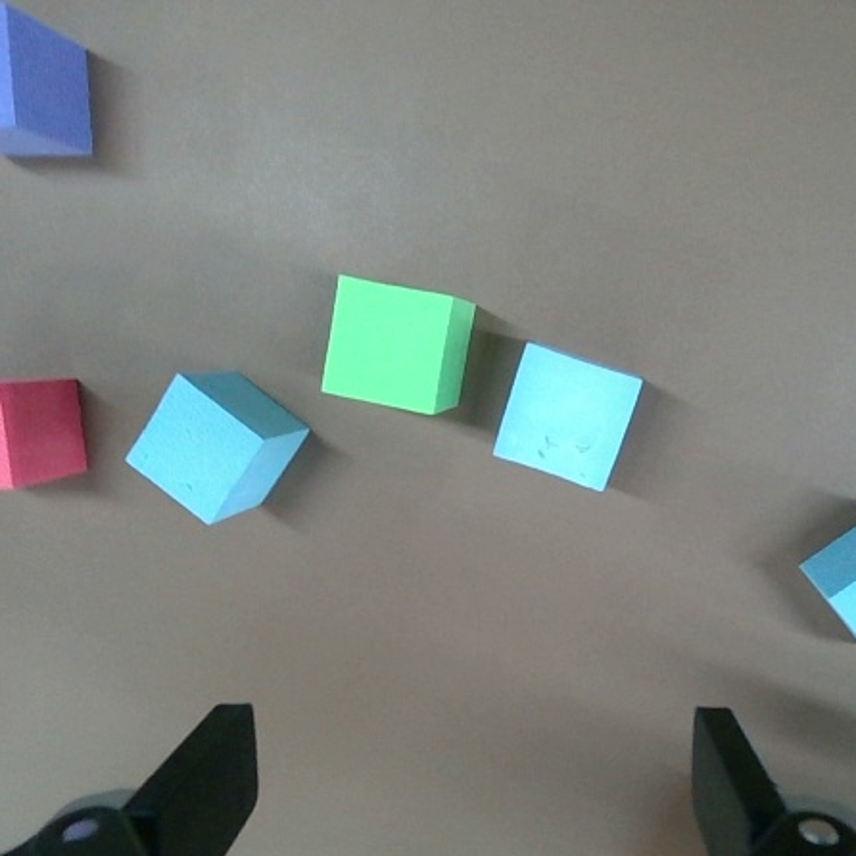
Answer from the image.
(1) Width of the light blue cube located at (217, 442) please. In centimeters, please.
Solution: Approx. 8.1 cm
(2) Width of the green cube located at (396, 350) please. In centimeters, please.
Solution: Approx. 7.3 cm
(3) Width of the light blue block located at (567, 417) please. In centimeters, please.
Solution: Approx. 6.0 cm
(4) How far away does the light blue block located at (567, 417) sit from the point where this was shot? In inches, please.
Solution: Approx. 14.7 in
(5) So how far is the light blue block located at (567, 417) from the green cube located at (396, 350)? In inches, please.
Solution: Approx. 3.6 in
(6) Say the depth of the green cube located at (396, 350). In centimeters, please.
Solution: Approx. 37.5 cm
